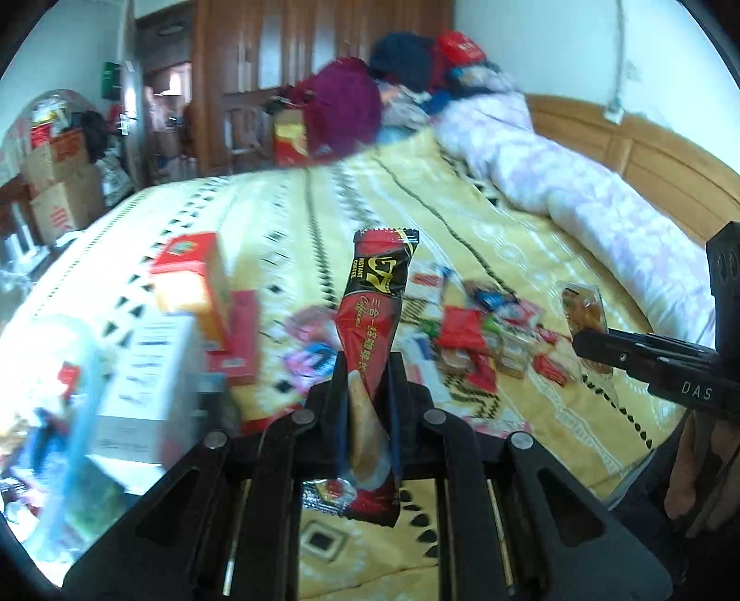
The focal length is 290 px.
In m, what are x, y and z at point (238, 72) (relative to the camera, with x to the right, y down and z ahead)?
(-0.863, -1.514, 1.352)

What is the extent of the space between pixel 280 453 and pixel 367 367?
4.9cm

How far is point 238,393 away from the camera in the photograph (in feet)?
1.003

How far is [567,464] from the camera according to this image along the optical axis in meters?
0.214

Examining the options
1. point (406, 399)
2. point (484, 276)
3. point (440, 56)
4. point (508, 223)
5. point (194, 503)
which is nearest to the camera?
point (194, 503)

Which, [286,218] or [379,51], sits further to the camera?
[379,51]

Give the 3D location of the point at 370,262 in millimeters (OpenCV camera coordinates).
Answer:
(2, -15, 131)

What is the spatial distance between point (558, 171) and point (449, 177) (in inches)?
17.87

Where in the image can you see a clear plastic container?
(55, 393)

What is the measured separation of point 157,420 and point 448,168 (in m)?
1.209

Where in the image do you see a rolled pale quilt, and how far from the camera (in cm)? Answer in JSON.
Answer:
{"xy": [578, 185], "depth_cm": 58.3}

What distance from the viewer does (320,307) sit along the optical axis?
1.367 feet

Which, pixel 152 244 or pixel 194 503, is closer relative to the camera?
pixel 194 503

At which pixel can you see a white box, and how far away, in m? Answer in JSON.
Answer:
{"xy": [148, 375], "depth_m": 0.163}

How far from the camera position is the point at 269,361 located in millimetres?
350

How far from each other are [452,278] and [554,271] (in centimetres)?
24.8

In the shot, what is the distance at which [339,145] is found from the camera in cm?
143.4

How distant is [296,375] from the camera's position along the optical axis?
32.6 cm

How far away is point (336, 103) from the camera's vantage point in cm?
130.0

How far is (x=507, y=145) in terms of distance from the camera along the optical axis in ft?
2.446
